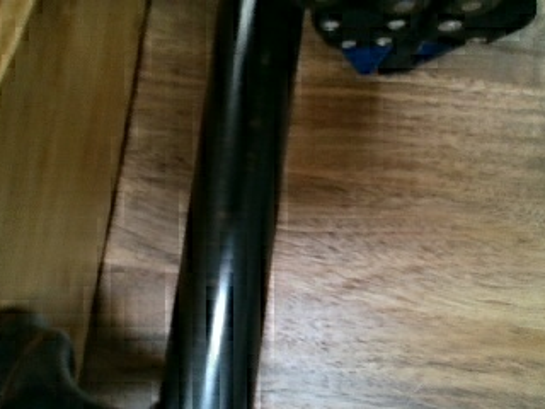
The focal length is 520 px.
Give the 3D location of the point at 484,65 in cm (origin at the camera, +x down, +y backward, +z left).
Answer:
(-5.1, -19.4, -7.8)

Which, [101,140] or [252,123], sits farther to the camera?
[101,140]

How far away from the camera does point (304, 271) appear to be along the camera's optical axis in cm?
18.5

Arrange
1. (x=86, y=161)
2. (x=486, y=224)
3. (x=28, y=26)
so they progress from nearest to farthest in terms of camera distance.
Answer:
(x=28, y=26) < (x=86, y=161) < (x=486, y=224)

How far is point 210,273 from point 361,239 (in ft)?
0.267

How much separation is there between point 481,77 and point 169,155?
0.386ft

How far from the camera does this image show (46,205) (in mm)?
135

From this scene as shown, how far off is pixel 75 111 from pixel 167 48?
61 mm

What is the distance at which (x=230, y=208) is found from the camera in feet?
0.395

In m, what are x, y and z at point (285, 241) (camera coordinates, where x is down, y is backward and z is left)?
(0.013, -0.186, -0.005)

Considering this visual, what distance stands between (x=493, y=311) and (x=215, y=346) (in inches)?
4.35

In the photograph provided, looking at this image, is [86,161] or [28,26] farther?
[86,161]

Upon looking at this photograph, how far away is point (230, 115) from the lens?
0.402 feet

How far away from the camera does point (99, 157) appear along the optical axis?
0.169 m

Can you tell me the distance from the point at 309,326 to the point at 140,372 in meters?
0.060

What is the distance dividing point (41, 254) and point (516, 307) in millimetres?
153

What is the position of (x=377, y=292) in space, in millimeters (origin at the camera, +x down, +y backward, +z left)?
(31, -184, -37)

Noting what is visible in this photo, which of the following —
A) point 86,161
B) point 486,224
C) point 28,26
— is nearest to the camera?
point 28,26

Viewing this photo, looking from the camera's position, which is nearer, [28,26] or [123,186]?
[28,26]

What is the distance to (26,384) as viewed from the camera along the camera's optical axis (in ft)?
0.352

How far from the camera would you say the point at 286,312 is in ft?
0.601

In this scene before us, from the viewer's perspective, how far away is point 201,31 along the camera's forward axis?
0.196m

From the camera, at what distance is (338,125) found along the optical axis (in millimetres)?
192
